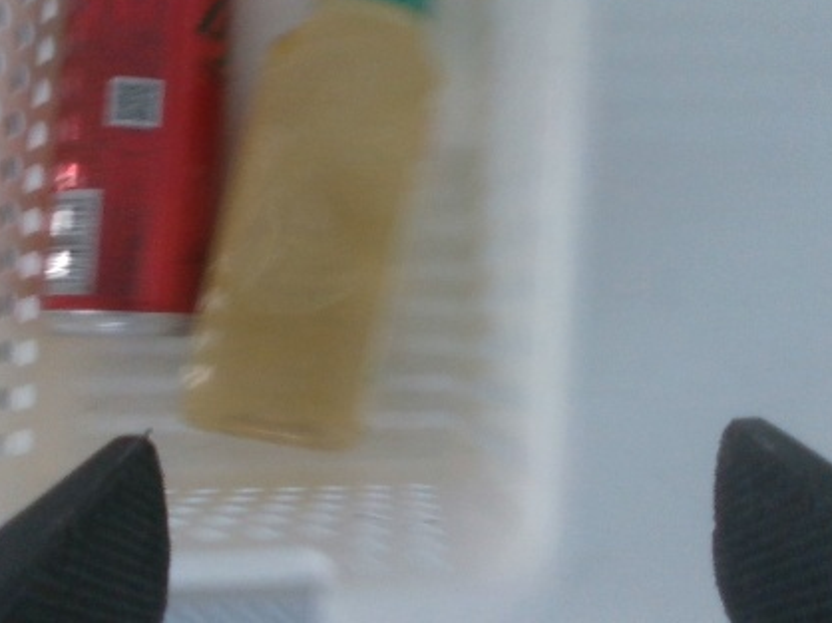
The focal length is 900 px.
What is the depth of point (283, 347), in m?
0.273
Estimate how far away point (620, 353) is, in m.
0.346
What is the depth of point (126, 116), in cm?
27.8
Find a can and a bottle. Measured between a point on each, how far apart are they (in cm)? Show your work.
Can: pixel (132, 211), depth: about 27.5 cm
Bottle: pixel (291, 315), depth: about 27.3 cm
Gap in the image plane: about 5.8 cm
Depth gap = 27.5 - 27.3 = 0.2 cm
Distance = sqrt(gap in the image plane^2 + depth gap^2) = sqrt(5.8^2 + 0.2^2) = 5.8 cm
